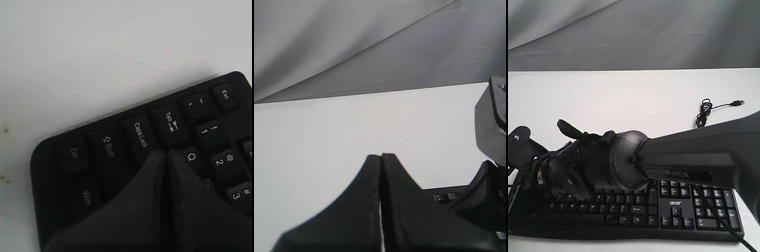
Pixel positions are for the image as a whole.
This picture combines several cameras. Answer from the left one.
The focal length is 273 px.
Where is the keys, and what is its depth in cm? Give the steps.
Pixel: (223, 164)
Opposite edges: (222, 152), (232, 177)
Span in pixels = √((232 − 222)² + (177 − 152)²) = 27 px
Real span ≈ 1.4 cm
Depth = focal length × real span / span in pixels = 273 × 1.4 / 27 = 14.2 cm
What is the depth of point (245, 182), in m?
0.148
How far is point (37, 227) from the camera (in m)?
0.145
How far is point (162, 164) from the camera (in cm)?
9.9
